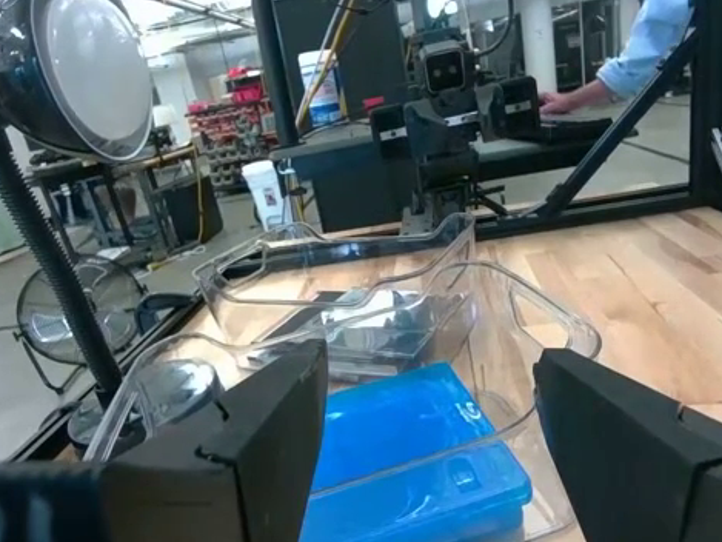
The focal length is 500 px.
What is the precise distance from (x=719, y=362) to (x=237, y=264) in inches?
19.65

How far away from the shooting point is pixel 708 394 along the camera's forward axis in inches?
12.34

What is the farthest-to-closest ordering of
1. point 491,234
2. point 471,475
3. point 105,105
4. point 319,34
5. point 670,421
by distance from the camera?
point 319,34
point 491,234
point 105,105
point 471,475
point 670,421

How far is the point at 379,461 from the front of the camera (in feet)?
0.969

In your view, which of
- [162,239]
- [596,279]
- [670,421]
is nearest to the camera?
[670,421]

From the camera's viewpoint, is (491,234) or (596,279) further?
(491,234)

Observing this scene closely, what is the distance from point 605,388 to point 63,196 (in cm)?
350.3

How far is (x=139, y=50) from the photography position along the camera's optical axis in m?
0.373

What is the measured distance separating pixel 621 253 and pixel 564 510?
14.00 inches

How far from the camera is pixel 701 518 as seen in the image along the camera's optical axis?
0.056m

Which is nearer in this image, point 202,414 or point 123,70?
point 202,414

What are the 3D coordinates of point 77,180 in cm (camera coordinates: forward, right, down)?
(301.8, -166.8, -53.1)

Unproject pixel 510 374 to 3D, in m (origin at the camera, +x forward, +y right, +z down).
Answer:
(0.380, 0.116, 0.081)

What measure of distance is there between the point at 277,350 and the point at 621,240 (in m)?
0.406

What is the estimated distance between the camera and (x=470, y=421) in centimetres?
30.6

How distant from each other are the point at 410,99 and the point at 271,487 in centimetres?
53.4

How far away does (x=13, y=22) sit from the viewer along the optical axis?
1.039 ft

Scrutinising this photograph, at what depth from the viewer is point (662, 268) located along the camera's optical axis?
0.476 metres

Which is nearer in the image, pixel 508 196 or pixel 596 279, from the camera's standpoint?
pixel 596 279

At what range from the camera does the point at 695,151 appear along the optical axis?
60.8 cm

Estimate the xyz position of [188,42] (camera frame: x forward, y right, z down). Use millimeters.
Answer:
(3578, -1213, -1613)

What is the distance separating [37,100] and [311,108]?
936mm

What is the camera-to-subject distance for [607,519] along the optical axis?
0.248 feet
